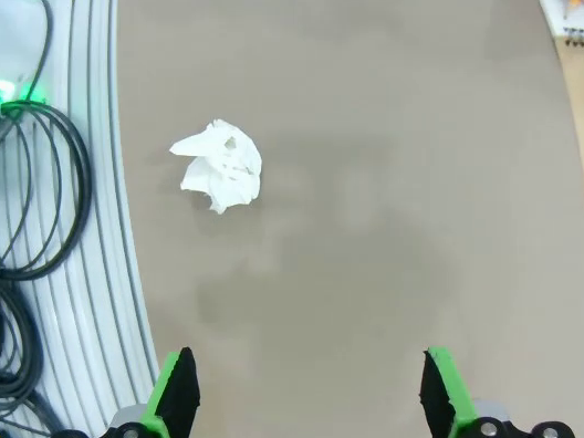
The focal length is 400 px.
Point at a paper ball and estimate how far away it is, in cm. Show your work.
Pixel: (218, 167)
Edges: (184, 189), (255, 147)
Apparent size = √((255 − 184)² + (189 − 147)²) = 82 px
Physical size ≈ 5.1 cm
Distance from the camera = focal length × physical size ÷ apparent size = 400 × 5.1 ÷ 82 = 24.9 cm
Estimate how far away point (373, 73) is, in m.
0.245
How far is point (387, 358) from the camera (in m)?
0.259
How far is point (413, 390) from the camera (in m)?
0.261
